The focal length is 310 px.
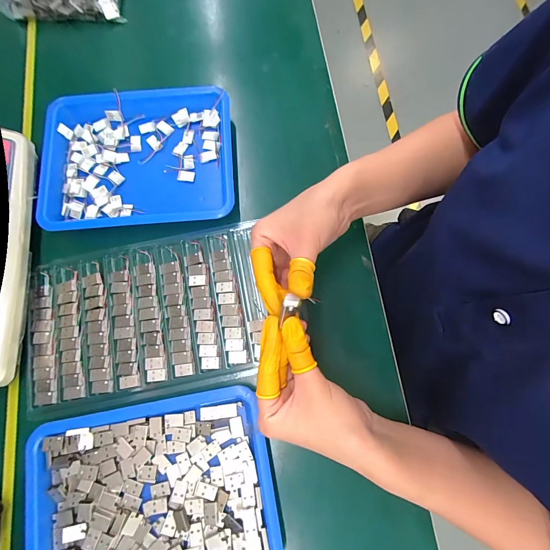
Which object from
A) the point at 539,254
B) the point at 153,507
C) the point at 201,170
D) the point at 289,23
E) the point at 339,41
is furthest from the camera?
the point at 339,41

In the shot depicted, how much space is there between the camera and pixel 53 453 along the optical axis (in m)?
0.285

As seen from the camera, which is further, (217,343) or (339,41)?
(339,41)

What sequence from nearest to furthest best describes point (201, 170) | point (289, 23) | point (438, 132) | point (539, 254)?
1. point (539, 254)
2. point (438, 132)
3. point (201, 170)
4. point (289, 23)

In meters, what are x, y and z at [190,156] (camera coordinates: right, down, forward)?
(-0.102, -0.142, 0.376)

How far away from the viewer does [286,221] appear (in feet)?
0.862

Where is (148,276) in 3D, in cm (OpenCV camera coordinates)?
(-13.8, 0.2, 34.0)

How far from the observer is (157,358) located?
1.045ft

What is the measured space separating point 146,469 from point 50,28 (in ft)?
1.943

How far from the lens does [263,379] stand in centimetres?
23.2

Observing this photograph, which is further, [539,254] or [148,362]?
[148,362]

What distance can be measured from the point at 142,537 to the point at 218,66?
1.770 feet

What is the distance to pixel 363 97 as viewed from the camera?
1.294m

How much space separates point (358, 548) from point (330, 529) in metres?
0.030

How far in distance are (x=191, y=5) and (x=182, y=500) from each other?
2.039 feet

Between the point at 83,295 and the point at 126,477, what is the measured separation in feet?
0.616

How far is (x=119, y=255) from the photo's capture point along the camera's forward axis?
1.154 ft

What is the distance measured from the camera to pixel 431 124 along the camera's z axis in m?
0.332

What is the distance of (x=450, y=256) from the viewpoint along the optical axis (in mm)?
233

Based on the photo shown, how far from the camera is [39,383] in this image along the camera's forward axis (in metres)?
0.313

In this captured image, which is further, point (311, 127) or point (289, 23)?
point (289, 23)

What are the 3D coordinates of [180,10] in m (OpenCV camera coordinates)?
(-0.137, -0.382, 0.456)

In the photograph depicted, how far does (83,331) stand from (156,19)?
45.3 cm
